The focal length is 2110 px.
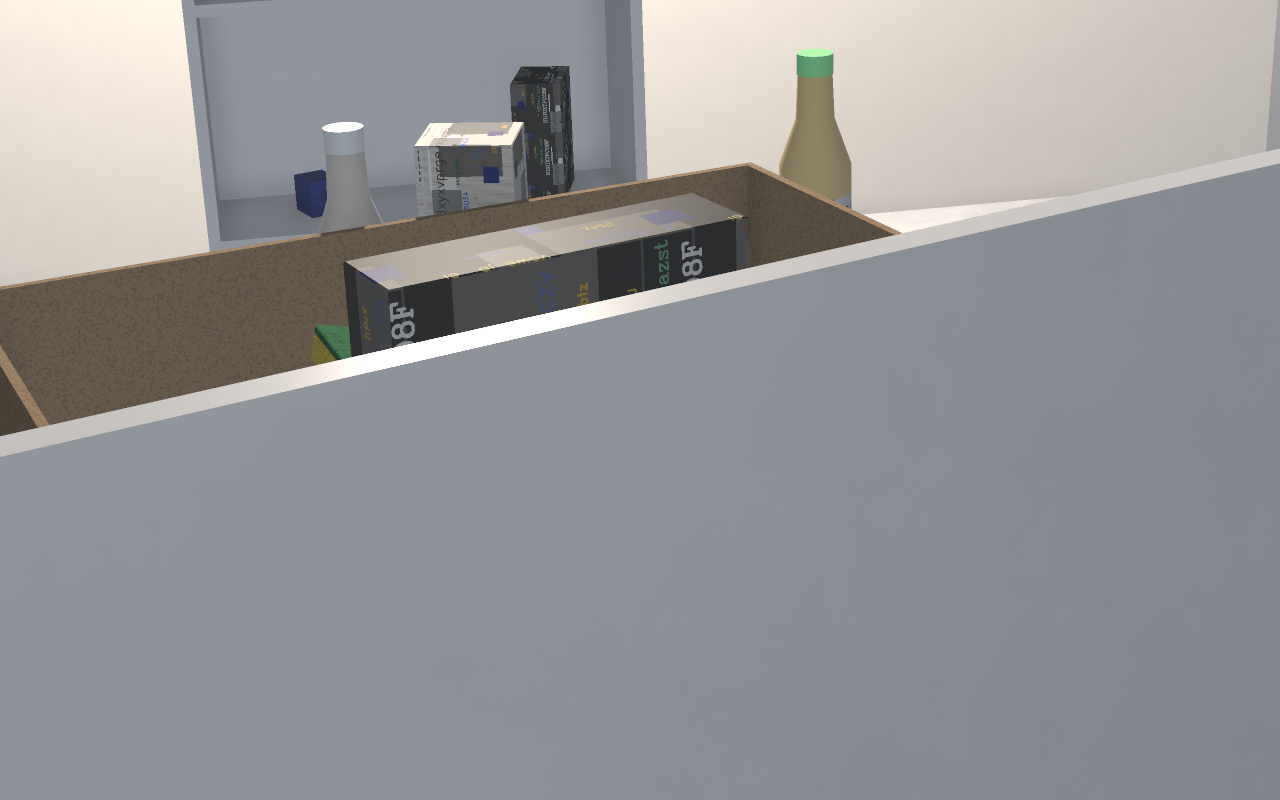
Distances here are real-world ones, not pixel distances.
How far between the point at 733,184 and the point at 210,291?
414mm

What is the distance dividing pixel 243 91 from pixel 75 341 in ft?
4.438

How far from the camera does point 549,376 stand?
2.909 ft

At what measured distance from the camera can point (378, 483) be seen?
0.860 m

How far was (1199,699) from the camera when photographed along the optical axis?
1177 millimetres

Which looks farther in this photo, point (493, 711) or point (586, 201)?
point (586, 201)

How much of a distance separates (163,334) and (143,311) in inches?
0.88

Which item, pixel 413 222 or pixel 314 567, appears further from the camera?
pixel 413 222

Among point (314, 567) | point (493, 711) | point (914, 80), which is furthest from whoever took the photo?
point (914, 80)

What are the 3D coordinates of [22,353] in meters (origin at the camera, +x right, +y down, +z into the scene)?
(-0.417, -0.031, 1.427)

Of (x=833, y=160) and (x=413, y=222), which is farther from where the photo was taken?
(x=833, y=160)

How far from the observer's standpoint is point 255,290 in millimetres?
1486

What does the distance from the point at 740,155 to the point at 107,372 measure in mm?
3212

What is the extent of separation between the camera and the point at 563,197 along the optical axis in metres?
1.570

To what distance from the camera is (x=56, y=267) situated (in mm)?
4377

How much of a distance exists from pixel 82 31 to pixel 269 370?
2924mm

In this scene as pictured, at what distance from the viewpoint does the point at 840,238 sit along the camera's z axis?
1.523 metres

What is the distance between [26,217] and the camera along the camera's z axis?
4.328 meters

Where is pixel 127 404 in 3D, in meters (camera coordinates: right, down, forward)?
(-0.357, 0.003, 1.471)

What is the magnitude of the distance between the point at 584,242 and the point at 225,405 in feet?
0.832

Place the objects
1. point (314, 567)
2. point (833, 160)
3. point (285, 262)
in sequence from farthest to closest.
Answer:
point (833, 160)
point (285, 262)
point (314, 567)

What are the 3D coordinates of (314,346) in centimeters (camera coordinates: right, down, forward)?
(-21.0, -3.4, 136.2)

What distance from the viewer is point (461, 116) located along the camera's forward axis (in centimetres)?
280.5
